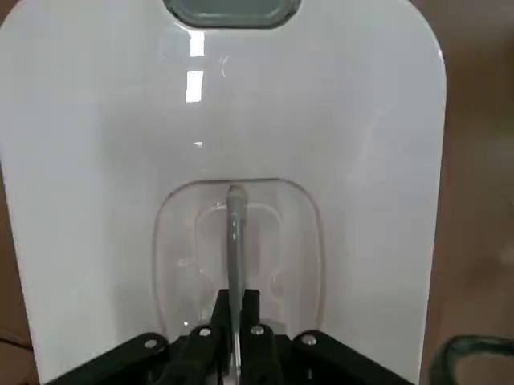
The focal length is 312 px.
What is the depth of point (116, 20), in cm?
13.7
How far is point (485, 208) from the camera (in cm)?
54.4
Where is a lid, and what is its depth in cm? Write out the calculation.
Pixel: (337, 159)
Opposite edges: (6, 192), (437, 192)
Size in the image = 437 − 6 = 431 px
Physical size ≈ 22.0 cm
Depth = focal length × physical size / size in the image = 312 × 22.0 / 431 = 15.9 cm
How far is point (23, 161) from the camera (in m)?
0.143
